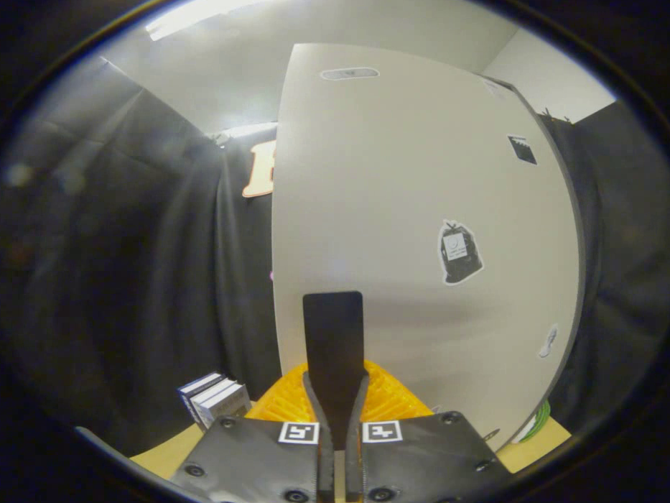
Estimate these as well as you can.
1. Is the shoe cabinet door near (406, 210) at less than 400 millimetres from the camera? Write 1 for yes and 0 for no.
1
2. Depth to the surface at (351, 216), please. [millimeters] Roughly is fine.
160
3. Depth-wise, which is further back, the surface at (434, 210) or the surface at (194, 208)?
surface at (194, 208)
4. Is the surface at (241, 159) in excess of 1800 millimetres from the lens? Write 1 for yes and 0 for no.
0
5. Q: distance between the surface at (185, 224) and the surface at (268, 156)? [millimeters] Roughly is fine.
451
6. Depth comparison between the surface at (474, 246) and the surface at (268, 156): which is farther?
surface at (268, 156)
